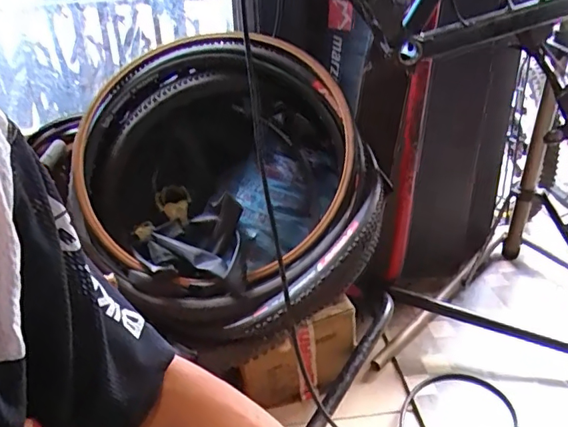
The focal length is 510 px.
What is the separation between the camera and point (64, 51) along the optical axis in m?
2.057

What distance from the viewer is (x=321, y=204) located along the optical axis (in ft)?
4.166

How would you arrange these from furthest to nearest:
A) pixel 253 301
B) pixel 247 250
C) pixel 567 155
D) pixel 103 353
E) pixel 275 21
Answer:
pixel 567 155 > pixel 275 21 > pixel 247 250 > pixel 253 301 > pixel 103 353

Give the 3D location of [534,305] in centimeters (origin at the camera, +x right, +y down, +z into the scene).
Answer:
(73.7, 27.0, 151.1)

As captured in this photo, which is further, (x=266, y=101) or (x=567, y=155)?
(x=567, y=155)

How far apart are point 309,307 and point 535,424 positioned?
65.0 cm

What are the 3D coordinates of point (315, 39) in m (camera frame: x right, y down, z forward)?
(0.082, -0.451, 1.331)

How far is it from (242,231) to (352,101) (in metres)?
0.438

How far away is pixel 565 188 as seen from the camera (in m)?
2.073

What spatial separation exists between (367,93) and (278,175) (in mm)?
289

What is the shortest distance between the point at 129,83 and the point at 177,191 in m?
0.283

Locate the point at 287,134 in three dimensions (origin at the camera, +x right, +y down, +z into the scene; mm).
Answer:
(9, -193, 1255)

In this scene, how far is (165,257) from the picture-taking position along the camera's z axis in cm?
111.1

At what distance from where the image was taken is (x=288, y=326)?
1.072 m

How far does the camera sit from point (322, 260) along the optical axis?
42.35 inches

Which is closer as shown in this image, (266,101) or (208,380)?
(208,380)

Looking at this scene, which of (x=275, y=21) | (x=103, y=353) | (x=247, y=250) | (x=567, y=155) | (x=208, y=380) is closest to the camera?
(x=103, y=353)

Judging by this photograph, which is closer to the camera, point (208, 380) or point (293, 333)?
point (208, 380)

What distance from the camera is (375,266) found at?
1.459 meters

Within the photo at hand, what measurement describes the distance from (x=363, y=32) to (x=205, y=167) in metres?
0.526

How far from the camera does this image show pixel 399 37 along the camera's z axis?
2.675ft

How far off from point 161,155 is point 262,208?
352 millimetres

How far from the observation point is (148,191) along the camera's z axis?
4.567 ft
